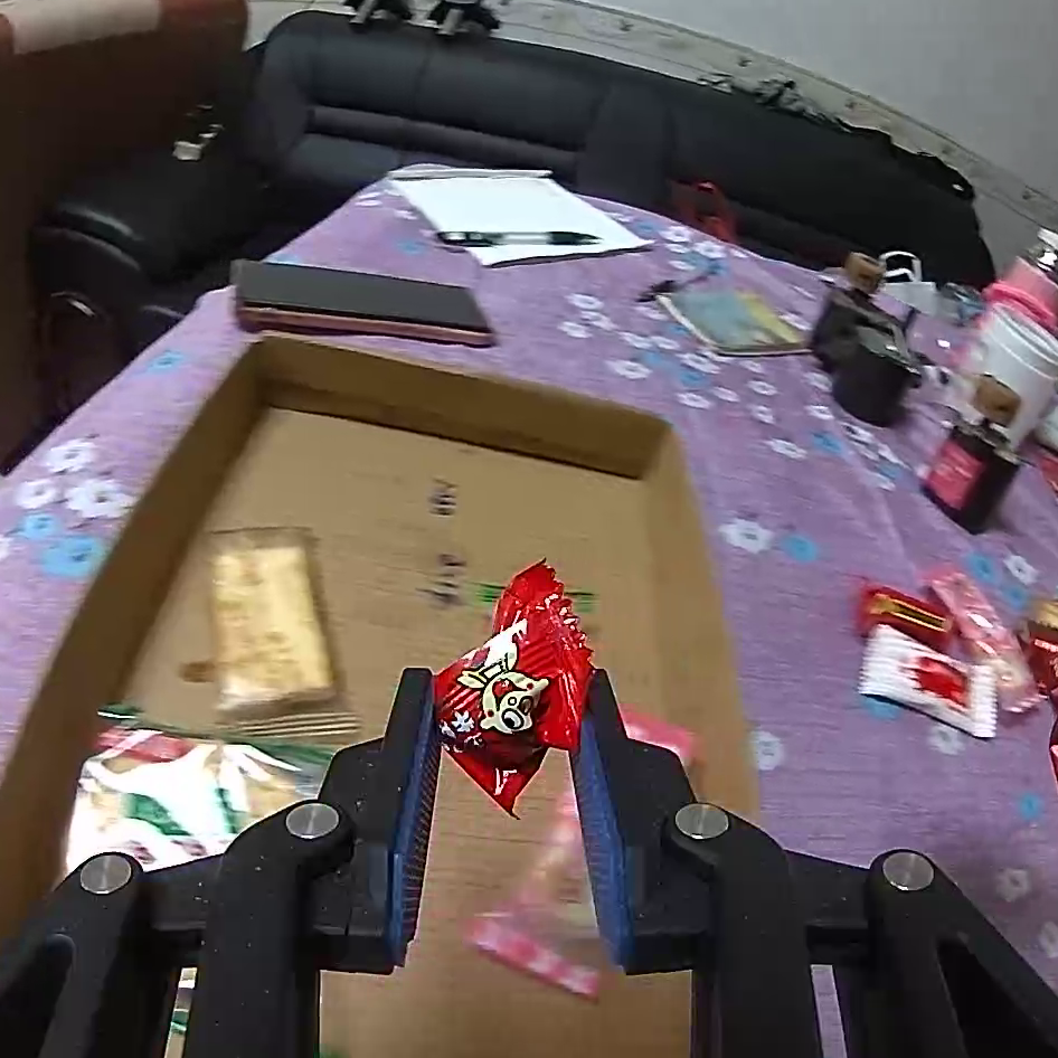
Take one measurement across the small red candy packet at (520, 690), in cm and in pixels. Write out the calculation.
Physical size: about 3.3 cm
Edge pixels: (460, 768), (579, 616)
Size in pixels = sqrt((579 - 460)^2 + (768 - 616)^2) = 193 px
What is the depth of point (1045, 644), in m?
0.279
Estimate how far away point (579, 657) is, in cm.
11.0
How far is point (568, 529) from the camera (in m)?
0.304
